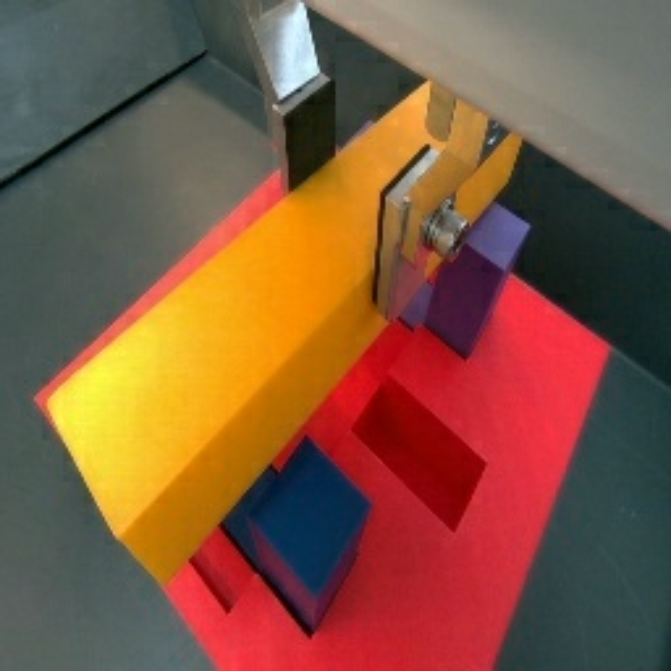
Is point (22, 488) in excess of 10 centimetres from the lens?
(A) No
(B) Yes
B
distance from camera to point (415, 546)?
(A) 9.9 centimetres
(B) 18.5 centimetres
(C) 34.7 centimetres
B
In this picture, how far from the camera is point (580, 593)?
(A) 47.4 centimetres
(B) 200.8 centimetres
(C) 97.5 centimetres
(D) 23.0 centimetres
D
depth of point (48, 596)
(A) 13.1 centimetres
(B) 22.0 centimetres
B
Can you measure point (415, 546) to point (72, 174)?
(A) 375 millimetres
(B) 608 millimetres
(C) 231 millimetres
A
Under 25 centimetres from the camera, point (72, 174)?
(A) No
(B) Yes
A
